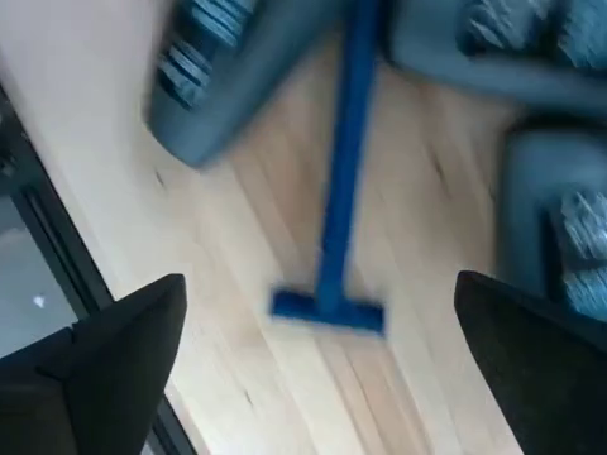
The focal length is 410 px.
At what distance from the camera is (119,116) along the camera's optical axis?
5.35 inches

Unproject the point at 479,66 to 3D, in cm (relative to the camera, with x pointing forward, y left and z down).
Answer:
(10.2, -4.3, -3.9)

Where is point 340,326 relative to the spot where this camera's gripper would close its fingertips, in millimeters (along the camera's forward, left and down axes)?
(35, -6, 17)

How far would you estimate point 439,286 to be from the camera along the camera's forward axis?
140 millimetres

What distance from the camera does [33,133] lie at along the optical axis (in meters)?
0.140

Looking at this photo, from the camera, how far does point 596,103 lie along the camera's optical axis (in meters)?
0.098

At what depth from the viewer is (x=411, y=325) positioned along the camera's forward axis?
145 millimetres

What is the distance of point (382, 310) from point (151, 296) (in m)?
0.084

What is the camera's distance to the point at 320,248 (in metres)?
0.140

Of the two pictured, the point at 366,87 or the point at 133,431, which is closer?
the point at 133,431

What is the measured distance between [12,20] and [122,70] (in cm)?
4.1

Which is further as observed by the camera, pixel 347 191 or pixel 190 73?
pixel 347 191

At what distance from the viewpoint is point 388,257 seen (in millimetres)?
140

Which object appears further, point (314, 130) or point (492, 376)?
point (314, 130)

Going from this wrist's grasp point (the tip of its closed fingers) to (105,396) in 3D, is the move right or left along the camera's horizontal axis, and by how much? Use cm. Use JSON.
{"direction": "left", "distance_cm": 4.0}

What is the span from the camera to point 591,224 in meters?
0.101

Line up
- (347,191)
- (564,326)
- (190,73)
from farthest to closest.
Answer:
(347,191) → (190,73) → (564,326)

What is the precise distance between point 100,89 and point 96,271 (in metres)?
0.066

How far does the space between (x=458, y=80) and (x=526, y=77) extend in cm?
1.5

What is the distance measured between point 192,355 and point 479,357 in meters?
0.105

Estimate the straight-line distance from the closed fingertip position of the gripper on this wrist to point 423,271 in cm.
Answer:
4.5

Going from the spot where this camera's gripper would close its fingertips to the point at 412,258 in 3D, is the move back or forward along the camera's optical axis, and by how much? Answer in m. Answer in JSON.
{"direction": "forward", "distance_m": 0.029}

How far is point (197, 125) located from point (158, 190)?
39 mm

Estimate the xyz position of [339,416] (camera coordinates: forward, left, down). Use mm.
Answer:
(159, -14, 72)

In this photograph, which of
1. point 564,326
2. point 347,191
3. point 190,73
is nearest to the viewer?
point 564,326

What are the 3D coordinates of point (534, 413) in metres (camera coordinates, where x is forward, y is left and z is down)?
(0.081, -0.045, 0.036)

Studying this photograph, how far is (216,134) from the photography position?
0.376 ft
